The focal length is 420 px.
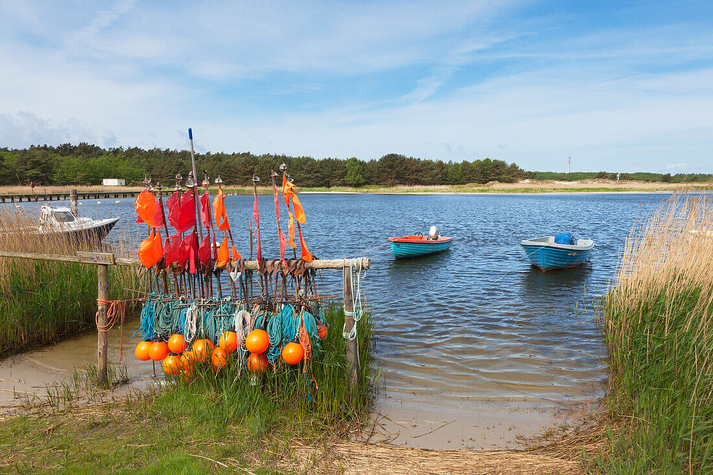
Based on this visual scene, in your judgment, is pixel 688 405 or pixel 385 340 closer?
pixel 688 405

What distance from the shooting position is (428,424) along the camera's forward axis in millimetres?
4832

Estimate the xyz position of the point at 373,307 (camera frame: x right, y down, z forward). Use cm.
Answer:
(43, 176, 1054)

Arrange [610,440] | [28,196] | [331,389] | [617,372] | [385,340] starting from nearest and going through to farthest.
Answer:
[610,440]
[331,389]
[617,372]
[385,340]
[28,196]

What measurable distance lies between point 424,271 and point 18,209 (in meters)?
12.0

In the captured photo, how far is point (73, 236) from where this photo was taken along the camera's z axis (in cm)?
984

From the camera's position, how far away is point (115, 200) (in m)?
66.1

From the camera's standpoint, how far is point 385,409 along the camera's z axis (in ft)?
17.0

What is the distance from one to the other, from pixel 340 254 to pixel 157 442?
590 inches

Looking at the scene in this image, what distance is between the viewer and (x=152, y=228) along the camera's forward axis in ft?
15.8

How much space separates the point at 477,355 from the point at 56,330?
7.27 meters

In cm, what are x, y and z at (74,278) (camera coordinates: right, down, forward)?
(-513, 74, 763)

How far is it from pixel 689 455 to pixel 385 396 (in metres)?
3.30

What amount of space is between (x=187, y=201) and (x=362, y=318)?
345cm

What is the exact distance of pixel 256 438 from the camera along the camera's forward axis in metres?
3.77

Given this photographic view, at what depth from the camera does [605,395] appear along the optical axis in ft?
17.9

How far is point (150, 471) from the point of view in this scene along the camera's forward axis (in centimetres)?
324

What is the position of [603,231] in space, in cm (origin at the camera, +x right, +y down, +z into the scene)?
(1611, -38, 2728)

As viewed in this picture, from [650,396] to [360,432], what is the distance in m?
2.93

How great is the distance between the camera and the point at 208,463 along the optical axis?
341 centimetres

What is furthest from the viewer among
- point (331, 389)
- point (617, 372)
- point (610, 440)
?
point (617, 372)

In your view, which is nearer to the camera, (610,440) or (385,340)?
(610,440)

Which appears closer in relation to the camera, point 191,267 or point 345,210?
point 191,267
